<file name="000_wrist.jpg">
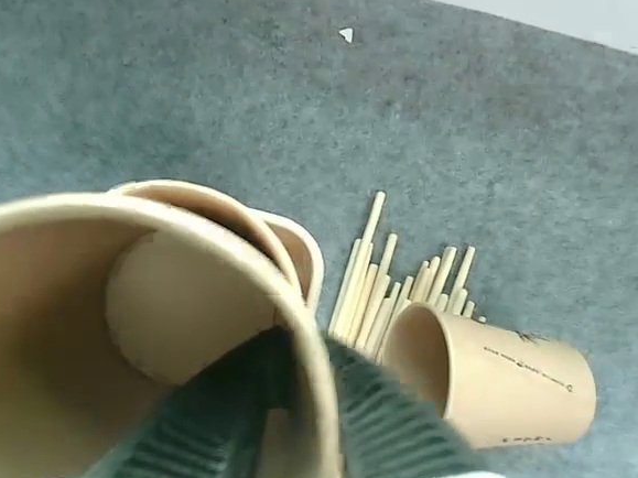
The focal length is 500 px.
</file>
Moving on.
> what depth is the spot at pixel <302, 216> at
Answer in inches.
~12.7 inches.
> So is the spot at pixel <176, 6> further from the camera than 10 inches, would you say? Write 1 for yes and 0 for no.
1
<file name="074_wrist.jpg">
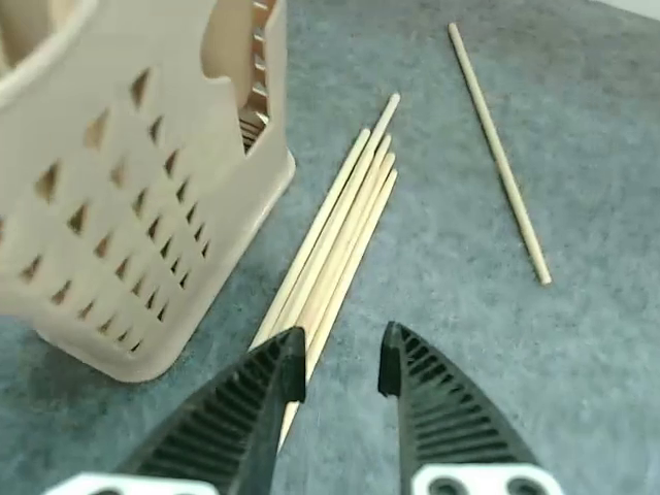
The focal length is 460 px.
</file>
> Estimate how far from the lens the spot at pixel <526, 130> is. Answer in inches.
~11.1 inches.
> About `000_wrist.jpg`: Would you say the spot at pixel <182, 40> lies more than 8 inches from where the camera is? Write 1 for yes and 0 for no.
1
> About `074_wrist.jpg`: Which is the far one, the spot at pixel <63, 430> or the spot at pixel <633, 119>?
The spot at pixel <633, 119>.
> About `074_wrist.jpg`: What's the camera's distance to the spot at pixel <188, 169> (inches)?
~6.3 inches.
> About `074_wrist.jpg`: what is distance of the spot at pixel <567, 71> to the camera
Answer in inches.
~12.1 inches.
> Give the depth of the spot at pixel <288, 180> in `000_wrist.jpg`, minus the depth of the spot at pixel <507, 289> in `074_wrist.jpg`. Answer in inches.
3.7 inches.
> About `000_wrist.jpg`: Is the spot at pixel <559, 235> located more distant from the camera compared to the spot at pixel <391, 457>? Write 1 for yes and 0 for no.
1
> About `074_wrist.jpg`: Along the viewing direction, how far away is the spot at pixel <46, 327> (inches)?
~5.5 inches.
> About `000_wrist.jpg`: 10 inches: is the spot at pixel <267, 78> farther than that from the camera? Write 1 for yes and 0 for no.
1
